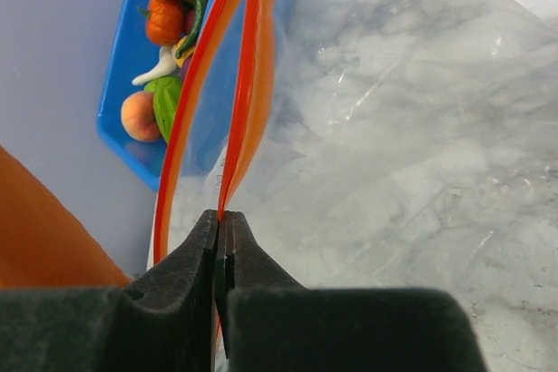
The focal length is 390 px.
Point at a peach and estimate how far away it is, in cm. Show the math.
Position in the image: (138, 120)
Edges: (134, 93), (143, 142)
Size in pixels = √((143 − 134)² + (142 − 93)²) = 50 px
Actual size ≈ 7.4 cm
Distance from the camera = focal length × actual size ÷ size in pixels = 390 × 7.4 ÷ 50 = 57.7 cm
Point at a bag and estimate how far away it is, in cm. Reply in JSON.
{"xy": [413, 161], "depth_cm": 34.2}
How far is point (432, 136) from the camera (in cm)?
33.0
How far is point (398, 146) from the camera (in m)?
0.355
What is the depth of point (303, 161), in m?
0.447
